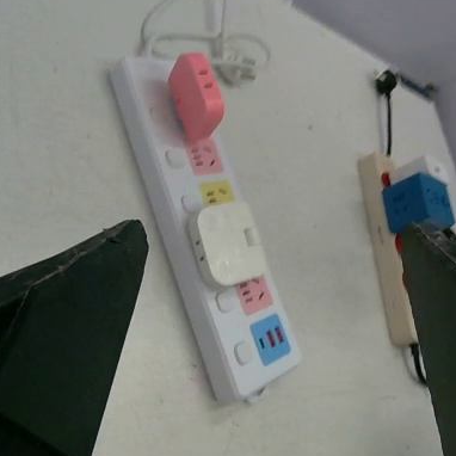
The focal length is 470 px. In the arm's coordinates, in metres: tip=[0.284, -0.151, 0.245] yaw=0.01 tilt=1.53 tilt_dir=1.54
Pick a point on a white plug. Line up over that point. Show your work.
White plug: pixel (223, 232)
Going straight down, the gripper lands at: (27, 366)
Offset right in the image ≈ 0.097 m
Offset up in the image ≈ 0.110 m
Image right, in the arm's axes = (cos(yaw), sin(yaw)) = (cos(0.01), sin(0.01)) = (1.000, 0.010)
Image up, in the arm's axes = (-sin(yaw), cos(yaw)) = (-0.010, 1.000)
Move = offset right × image right + offset up × image up = 0.097 × (1.000, 0.010) + 0.110 × (-0.010, 1.000) = (0.096, 0.111) m
Target = tip + move = (0.284, -0.151) + (0.096, 0.111) = (0.380, -0.040) m
Length of the move = √(0.096² + 0.111²) = 0.147 m
Lined up to begin with (within 0.02 m)? 0.147 ≥ 0.02, so no
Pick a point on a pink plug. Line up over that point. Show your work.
Pink plug: pixel (199, 106)
Going straight down, the gripper lands at: (27, 366)
Offset right in the image ≈ 0.045 m
Offset up in the image ≈ 0.195 m
Image right, in the arm's axes = (cos(yaw), sin(yaw)) = (cos(0.01), sin(0.01)) = (1.000, 0.010)
Image up, in the arm's axes = (-sin(yaw), cos(yaw)) = (-0.010, 1.000)
Move = offset right × image right + offset up × image up = 0.045 × (1.000, 0.010) + 0.195 × (-0.010, 1.000) = (0.043, 0.195) m
Target = tip + move = (0.284, -0.151) + (0.043, 0.195) = (0.327, 0.044) m
Length of the move = √(0.043² + 0.195²) = 0.200 m
Lined up to begin with (within 0.02 m)? 0.200 ≥ 0.02, so no
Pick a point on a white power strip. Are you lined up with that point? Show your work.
White power strip: pixel (240, 321)
Going straight down, the gripper lands at: (27, 366)
Offset right in the image ≈ 0.136 m
Offset up in the image ≈ 0.053 m
Image right, in the arm's axes = (cos(yaw), sin(yaw)) = (cos(0.01), sin(0.01)) = (1.000, 0.010)
Image up, in the arm's axes = (-sin(yaw), cos(yaw)) = (-0.010, 1.000)
Move = offset right × image right + offset up × image up = 0.136 × (1.000, 0.010) + 0.053 × (-0.010, 1.000) = (0.135, 0.054) m
Target = tip + move = (0.284, -0.151) + (0.135, 0.054) = (0.419, -0.097) m
Length of the move = √(0.135² + 0.054²) = 0.145 m
Lined up (within 0.02 m)? 0.145 ≥ 0.02, so no
